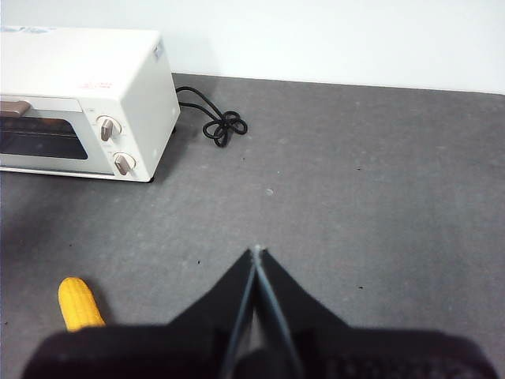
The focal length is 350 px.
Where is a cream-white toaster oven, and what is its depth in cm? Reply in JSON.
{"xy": [86, 103], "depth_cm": 50.9}
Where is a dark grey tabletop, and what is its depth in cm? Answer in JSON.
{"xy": [354, 205], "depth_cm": 62.5}
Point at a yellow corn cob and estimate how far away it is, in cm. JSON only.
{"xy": [80, 303], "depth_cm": 47.8}
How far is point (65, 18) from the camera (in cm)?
83.8
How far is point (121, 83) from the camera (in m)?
0.519
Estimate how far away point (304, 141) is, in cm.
73.5
